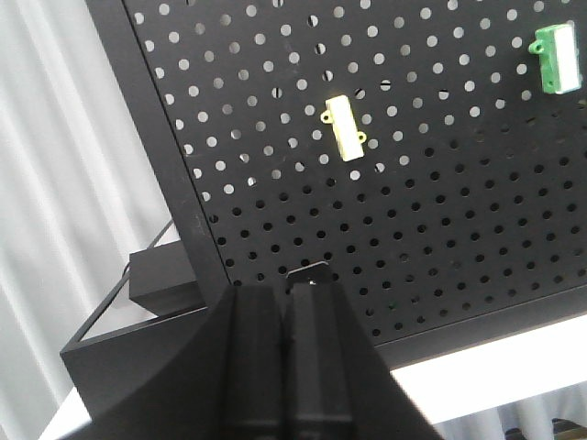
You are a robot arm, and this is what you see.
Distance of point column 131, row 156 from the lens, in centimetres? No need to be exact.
98 cm

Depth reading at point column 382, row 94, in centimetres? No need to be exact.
27 cm

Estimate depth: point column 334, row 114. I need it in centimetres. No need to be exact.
26 cm

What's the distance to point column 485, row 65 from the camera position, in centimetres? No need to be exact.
26 cm

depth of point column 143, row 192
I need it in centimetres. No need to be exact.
100 cm

